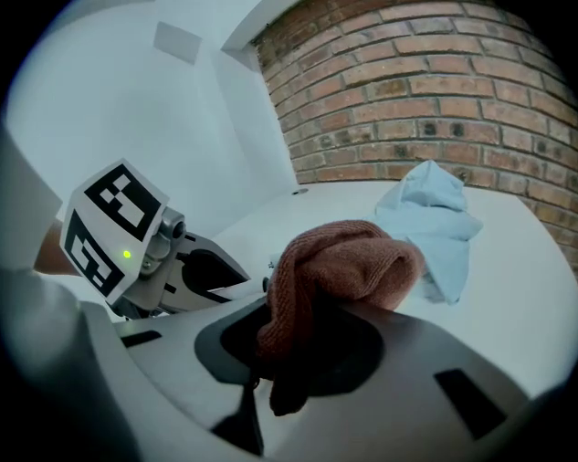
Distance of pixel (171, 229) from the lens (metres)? 0.108
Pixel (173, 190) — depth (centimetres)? 33.6
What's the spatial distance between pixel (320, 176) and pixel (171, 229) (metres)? 0.531
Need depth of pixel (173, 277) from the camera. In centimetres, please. 10.3
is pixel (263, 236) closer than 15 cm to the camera no
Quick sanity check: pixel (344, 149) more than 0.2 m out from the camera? yes
